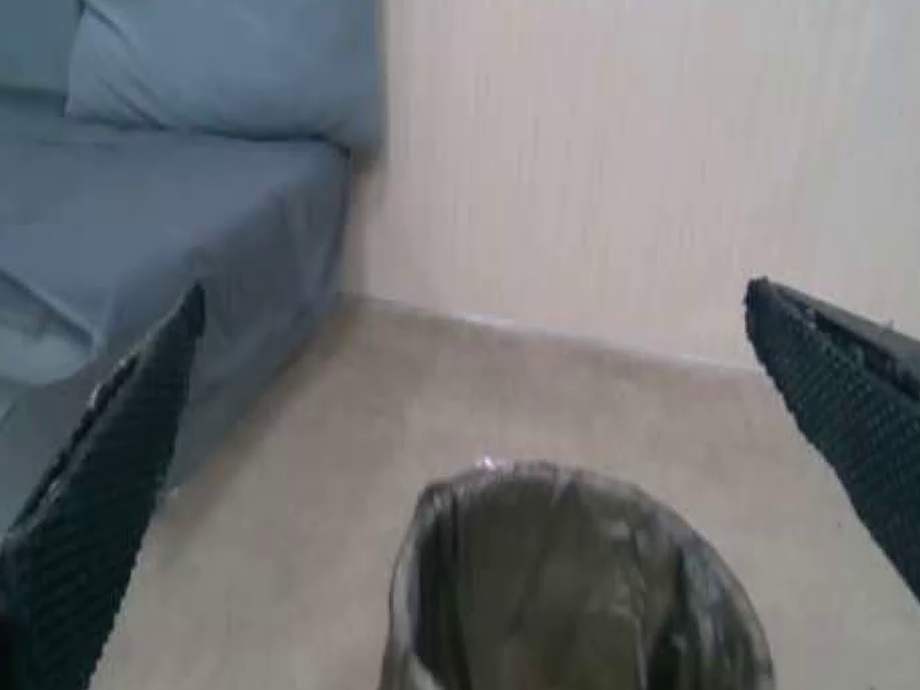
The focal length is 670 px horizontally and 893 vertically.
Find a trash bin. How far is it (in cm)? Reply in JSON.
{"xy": [559, 604], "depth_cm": 57.1}
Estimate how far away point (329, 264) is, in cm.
127.7
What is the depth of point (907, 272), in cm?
122.8
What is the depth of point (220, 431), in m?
0.982
